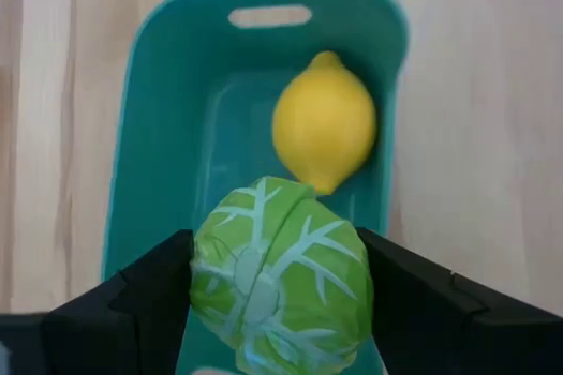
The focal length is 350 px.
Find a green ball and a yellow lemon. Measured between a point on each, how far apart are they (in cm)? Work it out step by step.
Green ball: pixel (281, 290), depth ≈ 7.6 cm
Yellow lemon: pixel (324, 116), depth ≈ 13.3 cm
Difference across the image ≈ 5.5 cm
Depth difference = 13.3 - 7.6 = 5.7 cm
Straight-line distance = √(difference across the image² + depth difference²) = √(5.5² + 5.7²) = 7.9 cm
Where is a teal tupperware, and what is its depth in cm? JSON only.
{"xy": [211, 69], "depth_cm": 17.6}
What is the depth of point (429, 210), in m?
0.158
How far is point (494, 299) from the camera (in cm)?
6.2
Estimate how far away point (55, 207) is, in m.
0.221
